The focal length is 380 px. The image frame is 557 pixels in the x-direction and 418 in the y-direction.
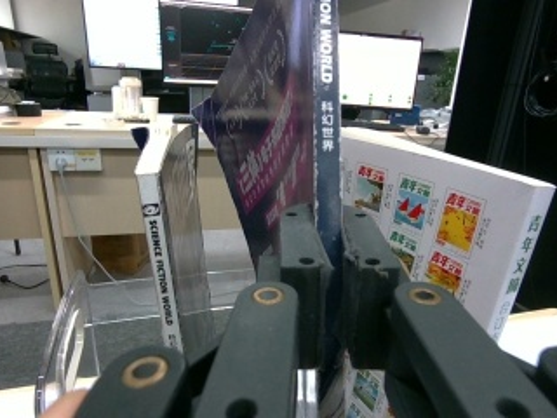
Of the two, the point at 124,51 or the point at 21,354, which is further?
the point at 124,51

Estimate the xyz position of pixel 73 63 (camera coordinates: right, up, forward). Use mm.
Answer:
(-2532, 1803, 4740)

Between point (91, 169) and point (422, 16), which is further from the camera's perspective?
point (422, 16)

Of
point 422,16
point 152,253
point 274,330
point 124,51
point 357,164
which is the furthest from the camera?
point 422,16

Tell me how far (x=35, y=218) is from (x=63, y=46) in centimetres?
424.8

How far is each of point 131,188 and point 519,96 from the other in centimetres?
141.3

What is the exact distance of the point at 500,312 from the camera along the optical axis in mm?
192

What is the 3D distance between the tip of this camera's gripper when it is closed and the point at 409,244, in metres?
0.14

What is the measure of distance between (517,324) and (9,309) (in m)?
1.77

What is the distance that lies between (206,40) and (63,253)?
1.06m

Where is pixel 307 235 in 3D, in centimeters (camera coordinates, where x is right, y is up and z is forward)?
(0.7, -0.6, 9.1)

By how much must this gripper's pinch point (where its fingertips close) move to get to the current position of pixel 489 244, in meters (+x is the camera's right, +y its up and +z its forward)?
(0.096, -0.011, 0.078)

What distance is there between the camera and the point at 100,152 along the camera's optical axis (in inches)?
53.55

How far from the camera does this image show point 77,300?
0.955 ft

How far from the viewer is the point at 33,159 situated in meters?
1.31

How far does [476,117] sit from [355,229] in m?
1.45

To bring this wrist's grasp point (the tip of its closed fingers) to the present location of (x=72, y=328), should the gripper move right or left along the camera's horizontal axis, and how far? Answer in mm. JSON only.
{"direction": "left", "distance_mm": 158}

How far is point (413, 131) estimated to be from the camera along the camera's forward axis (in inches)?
69.17

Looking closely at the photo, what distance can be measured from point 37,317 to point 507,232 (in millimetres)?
1734

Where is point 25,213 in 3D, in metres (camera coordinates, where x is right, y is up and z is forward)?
(-0.911, -0.016, 1.382)

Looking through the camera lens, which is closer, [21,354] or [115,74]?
[21,354]

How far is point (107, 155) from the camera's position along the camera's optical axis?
1.37 m

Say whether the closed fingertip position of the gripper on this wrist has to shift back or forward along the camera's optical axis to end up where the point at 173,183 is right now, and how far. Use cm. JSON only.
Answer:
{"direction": "forward", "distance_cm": 6.0}

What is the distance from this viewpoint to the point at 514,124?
1.26m

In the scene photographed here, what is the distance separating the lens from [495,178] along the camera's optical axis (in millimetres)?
187

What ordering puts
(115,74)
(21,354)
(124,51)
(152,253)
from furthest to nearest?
(115,74) > (124,51) > (21,354) > (152,253)

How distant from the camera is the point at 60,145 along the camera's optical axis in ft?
4.32
